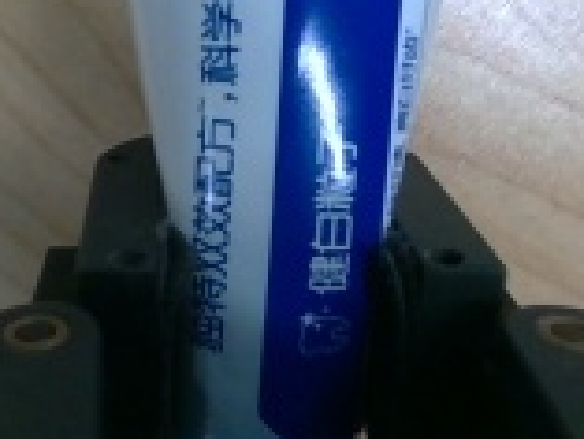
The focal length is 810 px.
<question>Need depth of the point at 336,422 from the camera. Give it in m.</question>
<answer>0.086 meters</answer>
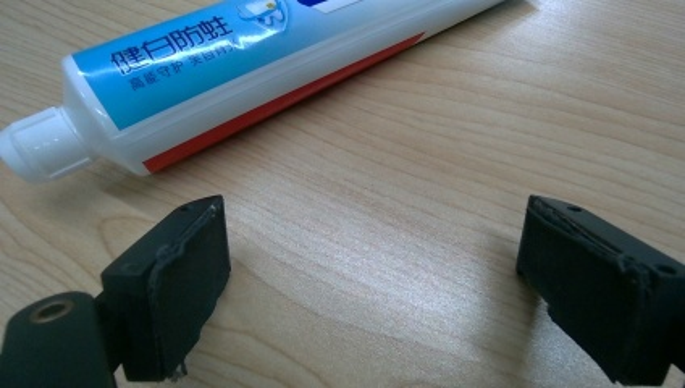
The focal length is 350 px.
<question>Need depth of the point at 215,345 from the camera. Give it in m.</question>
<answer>0.094 meters</answer>
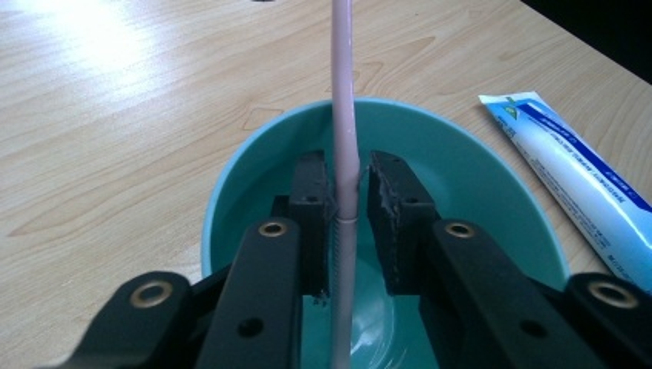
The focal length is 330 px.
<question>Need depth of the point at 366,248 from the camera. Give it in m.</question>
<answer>0.165 meters</answer>
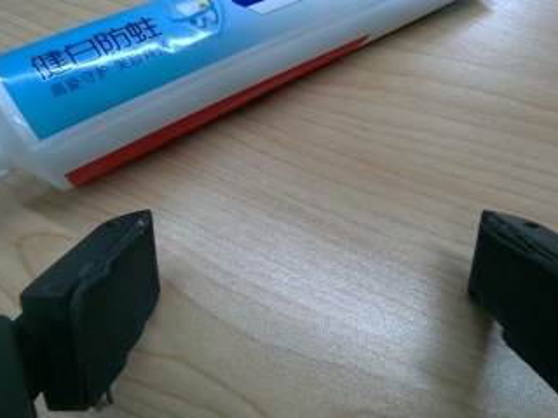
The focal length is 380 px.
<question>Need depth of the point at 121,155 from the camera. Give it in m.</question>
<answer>0.109 meters</answer>
